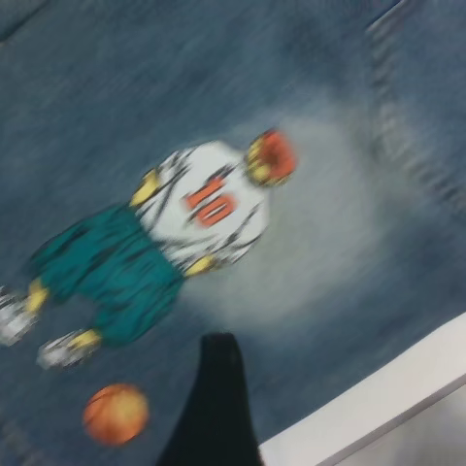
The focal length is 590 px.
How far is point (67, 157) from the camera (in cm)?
26.2
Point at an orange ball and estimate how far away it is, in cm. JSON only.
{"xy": [116, 413], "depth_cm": 27.8}
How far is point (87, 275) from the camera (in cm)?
26.9
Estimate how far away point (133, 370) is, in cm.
27.6
